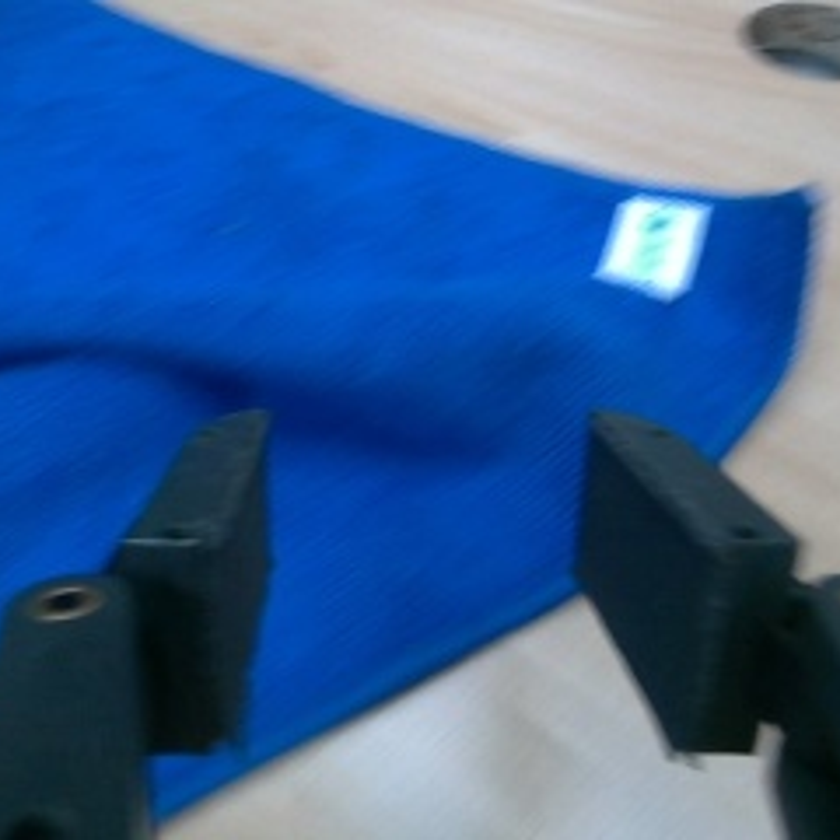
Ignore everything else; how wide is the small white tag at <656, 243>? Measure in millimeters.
roughly 24 mm

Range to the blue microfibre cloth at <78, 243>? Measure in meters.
About 0.213 m.

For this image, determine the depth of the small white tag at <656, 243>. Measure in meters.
Estimated at 0.203 m.

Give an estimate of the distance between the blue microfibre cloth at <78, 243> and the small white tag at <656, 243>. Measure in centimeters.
Close to 15.9 cm.

